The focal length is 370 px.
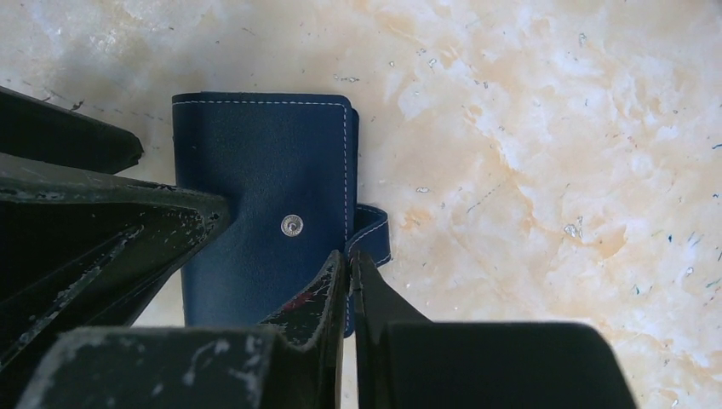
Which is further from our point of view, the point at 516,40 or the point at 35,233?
the point at 516,40

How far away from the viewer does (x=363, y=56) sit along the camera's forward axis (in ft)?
0.538

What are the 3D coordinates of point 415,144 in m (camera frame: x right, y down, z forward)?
(0.026, -0.029, 0.174)

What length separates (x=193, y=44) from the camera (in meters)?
0.152

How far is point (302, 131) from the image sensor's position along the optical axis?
144 mm

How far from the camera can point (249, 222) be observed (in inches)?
5.77

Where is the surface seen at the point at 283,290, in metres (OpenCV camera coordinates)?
(-0.032, 0.035, 0.153)

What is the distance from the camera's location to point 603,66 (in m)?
0.183

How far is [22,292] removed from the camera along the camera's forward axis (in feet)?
0.259

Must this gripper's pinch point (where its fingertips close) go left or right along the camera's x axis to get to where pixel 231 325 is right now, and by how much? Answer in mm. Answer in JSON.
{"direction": "left", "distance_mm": 51}

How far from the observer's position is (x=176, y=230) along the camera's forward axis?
111 mm

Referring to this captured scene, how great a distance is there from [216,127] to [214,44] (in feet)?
0.137

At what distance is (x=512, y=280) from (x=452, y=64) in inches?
4.49

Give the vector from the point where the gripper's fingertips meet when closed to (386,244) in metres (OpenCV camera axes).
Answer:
(0.015, -0.004, 0.017)

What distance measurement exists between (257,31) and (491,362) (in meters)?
0.161

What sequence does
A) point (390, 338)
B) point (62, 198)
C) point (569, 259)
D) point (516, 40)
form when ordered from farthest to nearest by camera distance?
point (569, 259) > point (516, 40) > point (62, 198) > point (390, 338)

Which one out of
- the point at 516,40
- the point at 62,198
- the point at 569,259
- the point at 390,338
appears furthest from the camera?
the point at 569,259

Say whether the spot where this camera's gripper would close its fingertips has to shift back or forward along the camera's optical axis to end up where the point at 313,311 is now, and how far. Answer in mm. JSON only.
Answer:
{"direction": "back", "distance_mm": 63}

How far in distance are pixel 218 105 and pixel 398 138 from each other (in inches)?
3.13

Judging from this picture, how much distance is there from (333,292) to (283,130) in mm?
72

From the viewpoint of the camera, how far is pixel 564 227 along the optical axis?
0.635 ft

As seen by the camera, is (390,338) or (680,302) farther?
(680,302)

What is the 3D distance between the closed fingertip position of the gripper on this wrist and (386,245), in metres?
0.023

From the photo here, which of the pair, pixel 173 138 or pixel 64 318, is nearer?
pixel 64 318

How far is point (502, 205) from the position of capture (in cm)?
18.6

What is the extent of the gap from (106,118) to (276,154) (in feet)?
0.246

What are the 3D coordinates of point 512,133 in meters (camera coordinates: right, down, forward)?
(0.075, -0.036, 0.181)
